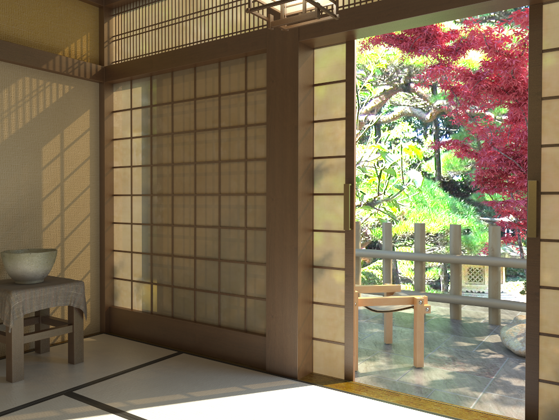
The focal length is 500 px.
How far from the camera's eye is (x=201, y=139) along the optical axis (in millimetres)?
3898

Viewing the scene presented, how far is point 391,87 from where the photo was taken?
902cm

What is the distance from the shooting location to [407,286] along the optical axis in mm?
9004

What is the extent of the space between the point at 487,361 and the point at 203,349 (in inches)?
89.5

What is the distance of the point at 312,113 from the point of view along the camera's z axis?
3.42m

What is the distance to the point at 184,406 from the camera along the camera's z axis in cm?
287

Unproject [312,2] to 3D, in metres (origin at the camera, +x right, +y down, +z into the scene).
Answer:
(0.10, -0.66, 1.59)

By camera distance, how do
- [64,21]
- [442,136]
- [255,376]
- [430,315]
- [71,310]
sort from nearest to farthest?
[255,376], [71,310], [64,21], [430,315], [442,136]

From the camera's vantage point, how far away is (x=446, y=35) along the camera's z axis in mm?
6188

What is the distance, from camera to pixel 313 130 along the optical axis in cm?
344

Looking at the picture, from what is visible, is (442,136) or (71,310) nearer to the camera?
(71,310)

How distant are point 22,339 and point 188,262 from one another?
127cm

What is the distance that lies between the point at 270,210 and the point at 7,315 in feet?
5.98

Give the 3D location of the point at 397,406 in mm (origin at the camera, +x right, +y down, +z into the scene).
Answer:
(679, 1125, 2867)

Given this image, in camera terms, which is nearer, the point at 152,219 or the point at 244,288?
the point at 244,288

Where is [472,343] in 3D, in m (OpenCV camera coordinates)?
(1.74, 1.20, 4.51)

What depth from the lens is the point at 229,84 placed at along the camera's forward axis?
3.73 metres

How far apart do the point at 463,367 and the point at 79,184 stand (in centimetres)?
350

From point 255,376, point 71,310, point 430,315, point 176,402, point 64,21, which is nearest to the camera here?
point 176,402

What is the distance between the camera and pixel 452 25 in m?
8.68

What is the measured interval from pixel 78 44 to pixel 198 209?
1.83m

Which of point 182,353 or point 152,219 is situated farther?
point 152,219

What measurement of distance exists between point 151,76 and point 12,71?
105cm
